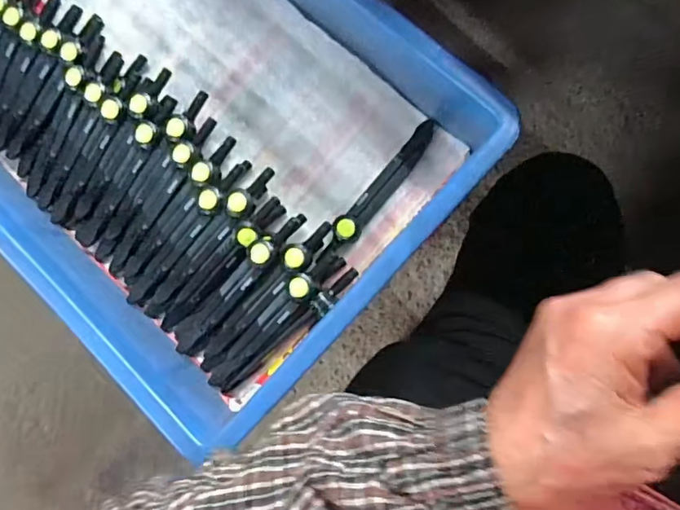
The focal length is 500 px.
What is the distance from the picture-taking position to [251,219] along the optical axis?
14.09 inches

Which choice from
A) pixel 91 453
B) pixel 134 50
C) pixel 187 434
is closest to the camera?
pixel 187 434

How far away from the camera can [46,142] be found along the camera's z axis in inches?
15.64

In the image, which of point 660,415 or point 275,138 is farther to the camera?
point 275,138

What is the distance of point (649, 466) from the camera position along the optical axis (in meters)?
0.18

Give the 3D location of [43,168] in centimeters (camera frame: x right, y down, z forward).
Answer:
(-23.7, -6.9, 39.6)

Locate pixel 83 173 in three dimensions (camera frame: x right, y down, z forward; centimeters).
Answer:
(-20.0, -6.3, 38.7)

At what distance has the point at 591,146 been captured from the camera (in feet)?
2.75

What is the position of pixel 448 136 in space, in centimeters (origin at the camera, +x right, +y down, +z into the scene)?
(8.0, -8.8, 36.6)

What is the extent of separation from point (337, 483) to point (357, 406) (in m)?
0.04

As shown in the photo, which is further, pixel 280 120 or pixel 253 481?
pixel 280 120

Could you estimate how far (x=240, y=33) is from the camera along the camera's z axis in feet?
1.30

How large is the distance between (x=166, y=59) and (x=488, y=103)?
10.43 inches

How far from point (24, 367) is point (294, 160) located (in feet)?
2.92

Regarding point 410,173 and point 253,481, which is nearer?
point 253,481

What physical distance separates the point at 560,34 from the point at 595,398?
80.2 centimetres

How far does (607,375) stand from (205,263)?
27.3 centimetres

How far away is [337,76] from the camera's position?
37.7 cm

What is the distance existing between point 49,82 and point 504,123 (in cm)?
35.0

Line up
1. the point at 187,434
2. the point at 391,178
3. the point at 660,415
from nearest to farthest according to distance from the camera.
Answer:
the point at 660,415 → the point at 187,434 → the point at 391,178

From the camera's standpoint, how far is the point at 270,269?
1.153ft

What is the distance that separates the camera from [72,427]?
3.038ft

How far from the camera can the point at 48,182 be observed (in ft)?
1.30
